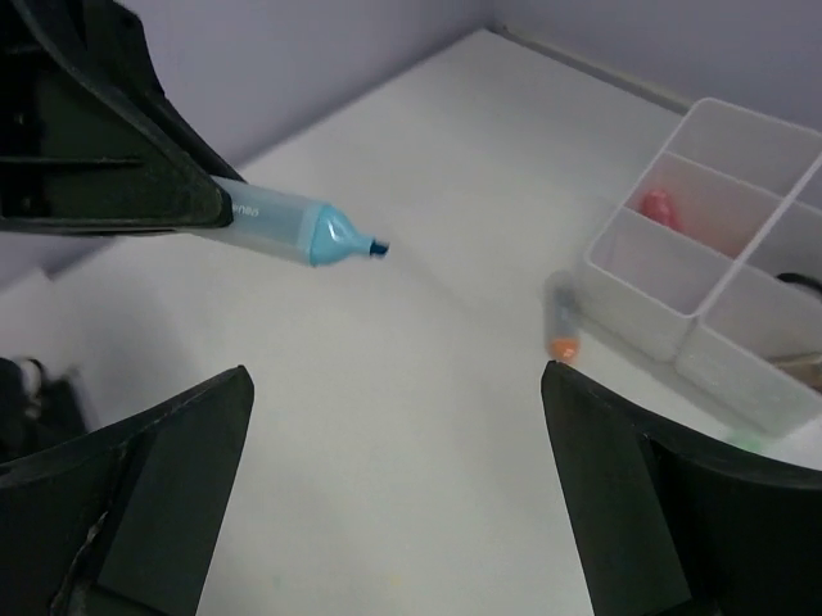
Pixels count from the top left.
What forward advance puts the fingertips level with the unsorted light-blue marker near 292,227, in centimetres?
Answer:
About 5.0 cm
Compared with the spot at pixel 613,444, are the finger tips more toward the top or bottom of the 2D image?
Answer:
Top
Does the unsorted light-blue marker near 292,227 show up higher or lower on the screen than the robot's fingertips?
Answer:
Higher
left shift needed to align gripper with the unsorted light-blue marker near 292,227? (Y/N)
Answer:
Y
